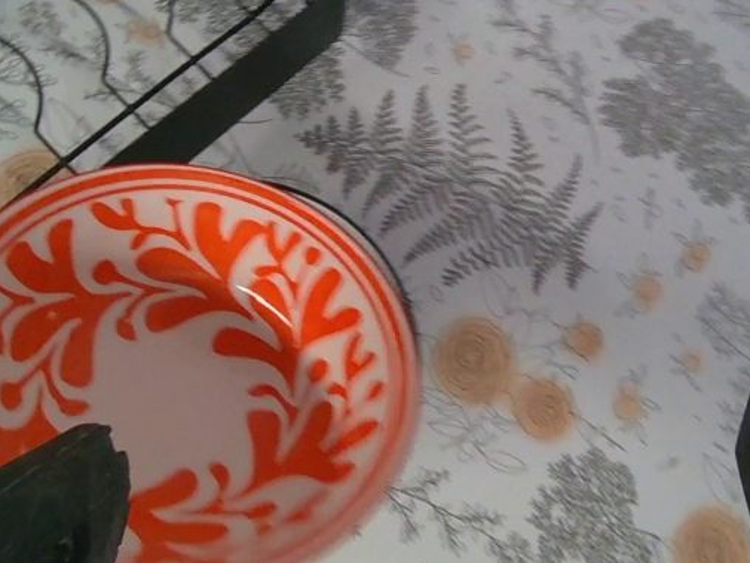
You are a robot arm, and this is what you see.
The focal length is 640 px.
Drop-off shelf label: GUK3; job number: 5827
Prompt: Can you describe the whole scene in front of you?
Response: A white dish with a red-orange leafy pattern sits on a pale surface printed with grey ferns, plants and tan round flowers. A black wire rack or frame is partly visible at the upper left, behind the dish. Dark parts, probably of my gripper, show at the lower left and right edges.

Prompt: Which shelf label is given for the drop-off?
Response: GUK3

Prompt: Along the gripper's pointing direction, how far is the fingertip plane from the red-orange patterned bowl at pixel 164,360?
Response: 8.5 centimeters

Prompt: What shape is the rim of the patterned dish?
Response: Round

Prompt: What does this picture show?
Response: It shows a red-orange and white patterned dish on a pale, botanical-print surface, next to part of a black wire frame.

Prompt: How much left-right adjustment before the fingers are lined up with the red-orange patterned bowl at pixel 164,360?
Response: 8.1 centimeters to the left

